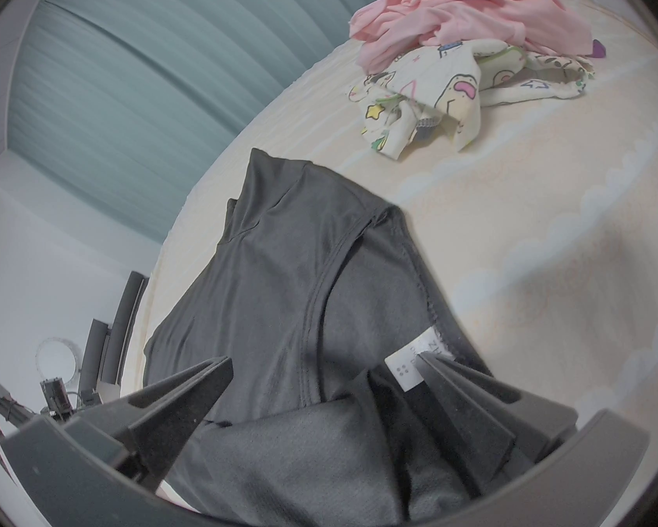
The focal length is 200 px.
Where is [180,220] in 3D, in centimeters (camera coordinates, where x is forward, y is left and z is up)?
(87.6, 76.8, 22.0)

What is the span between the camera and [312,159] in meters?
0.232

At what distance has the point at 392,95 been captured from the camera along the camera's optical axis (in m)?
0.125

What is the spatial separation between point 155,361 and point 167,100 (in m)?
1.615

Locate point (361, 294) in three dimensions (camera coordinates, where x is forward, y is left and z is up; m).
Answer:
(0.118, -0.019, -0.018)

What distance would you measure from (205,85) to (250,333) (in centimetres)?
158.3

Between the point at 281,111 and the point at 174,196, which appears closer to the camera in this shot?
the point at 281,111

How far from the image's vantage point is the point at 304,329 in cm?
12.7

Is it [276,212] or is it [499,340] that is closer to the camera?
[499,340]

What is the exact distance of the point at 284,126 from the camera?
1.305 feet

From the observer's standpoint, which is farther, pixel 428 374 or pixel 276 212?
pixel 276 212

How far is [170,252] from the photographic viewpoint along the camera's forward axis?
2.190ft

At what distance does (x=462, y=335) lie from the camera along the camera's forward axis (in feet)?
0.261

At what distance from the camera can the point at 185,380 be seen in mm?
60

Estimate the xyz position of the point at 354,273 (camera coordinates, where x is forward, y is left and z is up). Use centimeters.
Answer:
(12.7, -1.6, -0.7)

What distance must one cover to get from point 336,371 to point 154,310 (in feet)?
2.209

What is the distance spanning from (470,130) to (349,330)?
0.147 meters

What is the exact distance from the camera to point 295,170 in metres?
0.226

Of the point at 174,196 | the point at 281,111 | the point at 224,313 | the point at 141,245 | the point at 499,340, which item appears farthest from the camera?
the point at 141,245

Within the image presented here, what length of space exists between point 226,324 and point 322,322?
0.407 feet

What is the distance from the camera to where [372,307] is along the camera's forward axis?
11.1 cm

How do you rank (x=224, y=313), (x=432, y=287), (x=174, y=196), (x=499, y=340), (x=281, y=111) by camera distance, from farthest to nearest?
(x=174, y=196), (x=281, y=111), (x=224, y=313), (x=432, y=287), (x=499, y=340)

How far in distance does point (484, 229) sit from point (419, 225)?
0.037m
